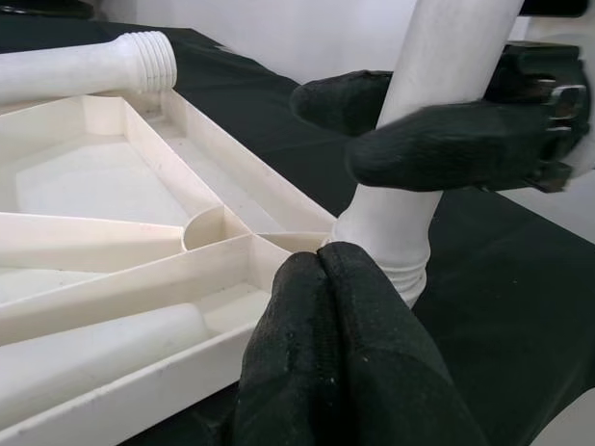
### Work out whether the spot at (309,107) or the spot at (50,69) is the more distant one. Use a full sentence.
Between the spot at (50,69) and the spot at (309,107), the one that lies farther from the camera is the spot at (50,69).

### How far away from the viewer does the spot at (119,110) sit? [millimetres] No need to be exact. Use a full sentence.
From where the picture was taken, the spot at (119,110) is about 340 millimetres away.

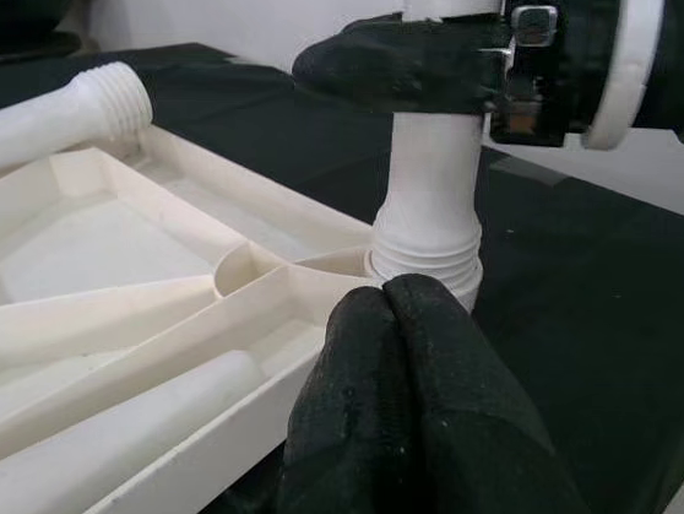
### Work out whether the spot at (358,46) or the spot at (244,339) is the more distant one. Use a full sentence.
Between the spot at (244,339) and the spot at (358,46), the one that lies farther from the camera is the spot at (244,339).

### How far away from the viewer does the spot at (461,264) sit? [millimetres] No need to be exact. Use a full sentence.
From where the picture was taken, the spot at (461,264) is about 223 millimetres away.

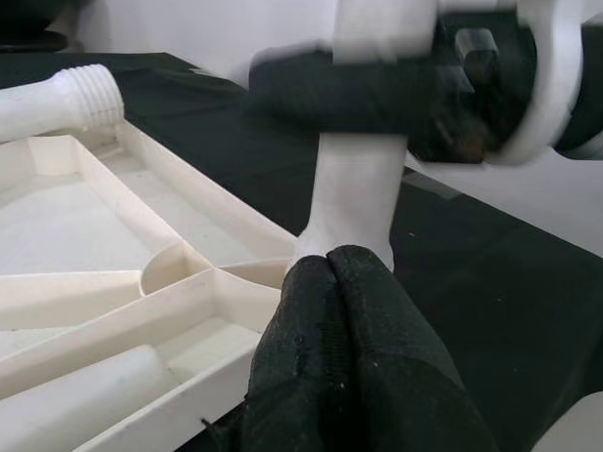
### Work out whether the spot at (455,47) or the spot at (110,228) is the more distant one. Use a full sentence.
Between the spot at (110,228) and the spot at (455,47), the one that lies farther from the camera is the spot at (110,228).

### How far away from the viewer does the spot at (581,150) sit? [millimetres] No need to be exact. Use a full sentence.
From where the picture was taken, the spot at (581,150) is about 150 millimetres away.

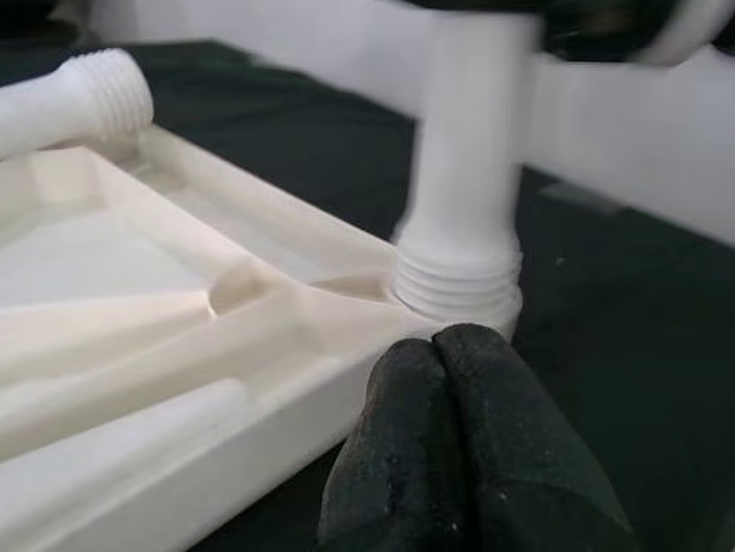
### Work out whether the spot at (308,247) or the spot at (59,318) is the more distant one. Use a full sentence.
Between the spot at (59,318) and the spot at (308,247), the one that lies farther from the camera is the spot at (308,247).

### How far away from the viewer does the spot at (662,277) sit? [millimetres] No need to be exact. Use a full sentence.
From where the picture was taken, the spot at (662,277) is about 325 millimetres away.

